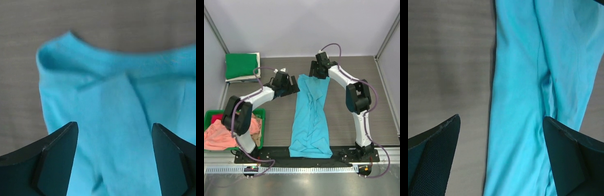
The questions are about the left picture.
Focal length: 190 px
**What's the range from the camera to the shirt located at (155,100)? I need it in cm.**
about 18.5 cm

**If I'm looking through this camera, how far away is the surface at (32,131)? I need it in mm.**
about 270 mm

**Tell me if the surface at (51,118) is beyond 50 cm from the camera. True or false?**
false

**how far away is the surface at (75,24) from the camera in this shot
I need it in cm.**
about 21.0 cm

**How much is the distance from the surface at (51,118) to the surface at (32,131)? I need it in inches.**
about 1.7 in

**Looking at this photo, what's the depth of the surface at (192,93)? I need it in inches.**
about 6.8 in

